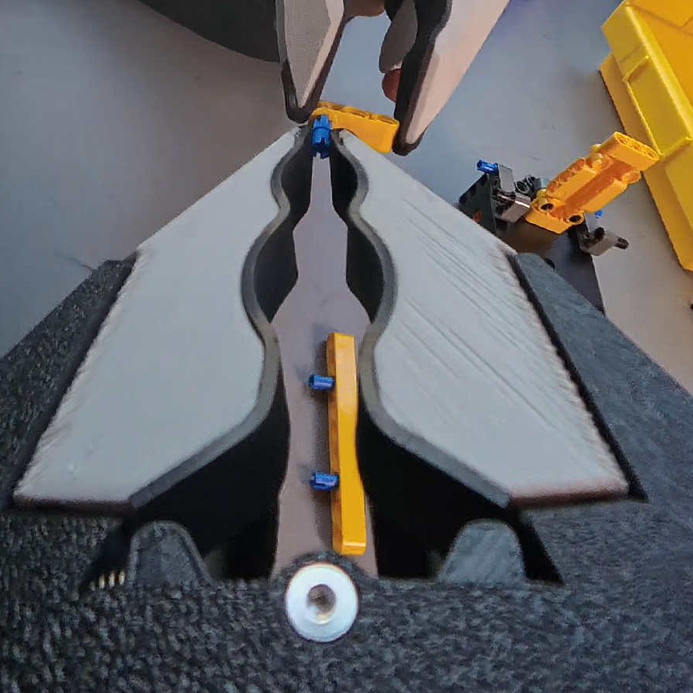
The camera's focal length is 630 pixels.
The z-distance from the camera to the surface at (534,429) is 7.5 cm.
The distance from the camera to the surface at (30,465) is 7.0 cm.
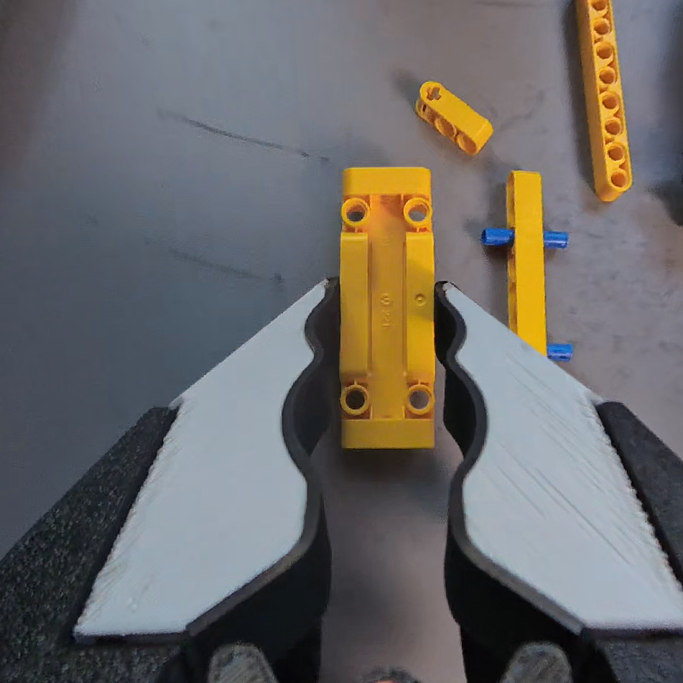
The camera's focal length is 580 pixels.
The z-distance from the camera to the surface at (490,164) is 16.6 cm.
The distance from the camera to the surface at (473,666) is 14.2 cm.
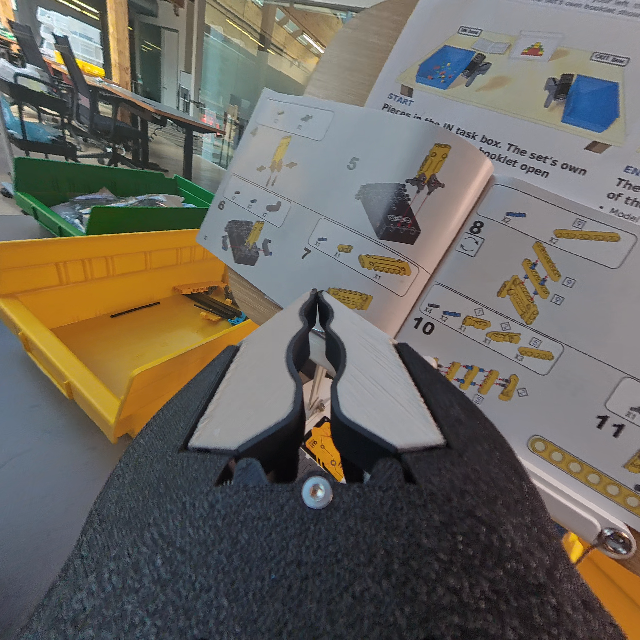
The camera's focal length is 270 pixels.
The z-distance from the camera to the yellow plastic bin near (104,332) is 32.6 cm.
The distance from the camera to the open instruction booklet near (346,194) is 16.1 cm.
